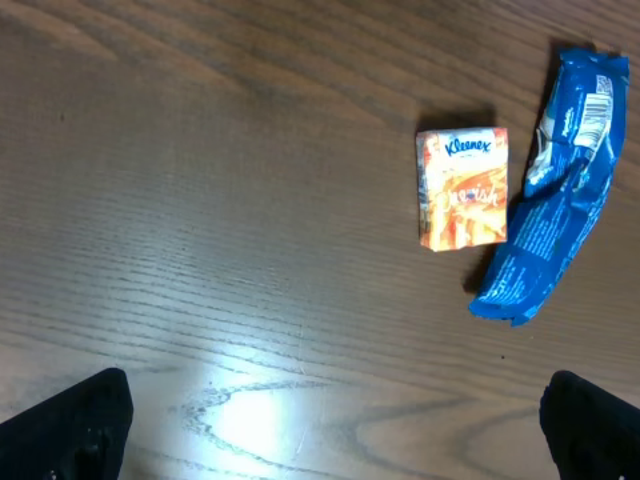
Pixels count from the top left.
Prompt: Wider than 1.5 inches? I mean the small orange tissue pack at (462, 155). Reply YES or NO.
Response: YES

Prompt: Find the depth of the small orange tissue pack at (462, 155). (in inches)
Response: 10.3 inches

